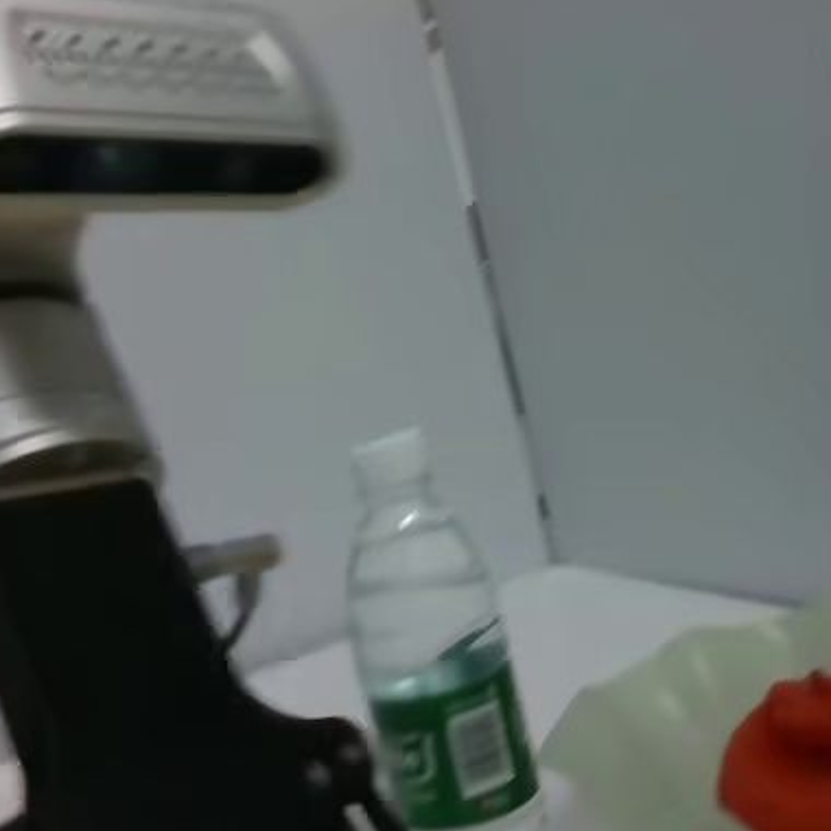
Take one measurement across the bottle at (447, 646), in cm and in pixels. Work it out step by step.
True span ~ 5.7 cm
Edges: (358, 669), (503, 633)
Span in pixels = sqrt((503 - 358)**2 + (669 - 633)**2) = 149 px
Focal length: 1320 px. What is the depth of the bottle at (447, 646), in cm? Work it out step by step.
Distance = focal length * true span / span in pixels = 1320 * 5.7 / 149 = 50.5 cm
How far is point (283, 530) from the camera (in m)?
0.91
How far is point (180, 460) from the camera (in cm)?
88.0
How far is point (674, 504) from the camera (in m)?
0.85
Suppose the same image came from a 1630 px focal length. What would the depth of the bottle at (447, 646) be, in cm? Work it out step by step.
Distance = focal length * true span / span in pixels = 1630 * 5.7 / 149 = 62.4 cm
